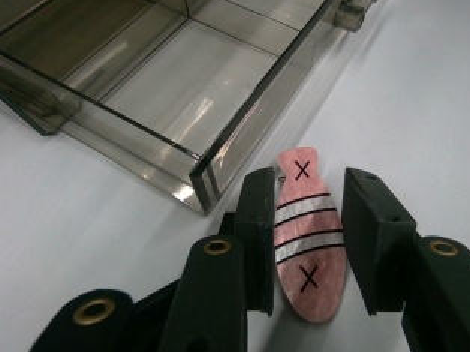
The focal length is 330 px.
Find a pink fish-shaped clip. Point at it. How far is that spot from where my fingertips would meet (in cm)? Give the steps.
Where the fingertips would meet: at (309, 197), depth ≈ 11.4 cm
Pink fish-shaped clip: at (310, 259), depth ≈ 9.0 cm
Ahead = object depth − fingertip depth = 9.0 − 11.4 = -2.4 cm
Right of the fingertips ≈ -0.2 cm
Down from the fingertips ≈ 1.6 cm
Straight-line distance = √(ahead² + right² + down²) = √((-2.4)² + (-0.2)² + 1.6²) = 2.9 cm
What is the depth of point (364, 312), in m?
0.099
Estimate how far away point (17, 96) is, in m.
0.107
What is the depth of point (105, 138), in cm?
12.0
